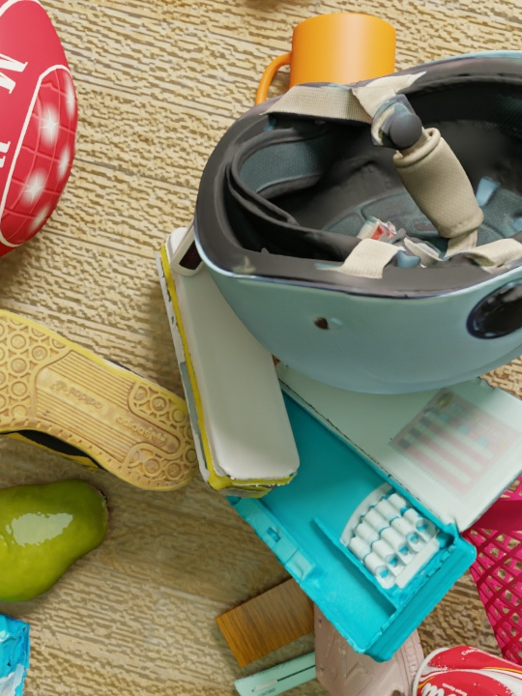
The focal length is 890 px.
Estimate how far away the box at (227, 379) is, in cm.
63.0
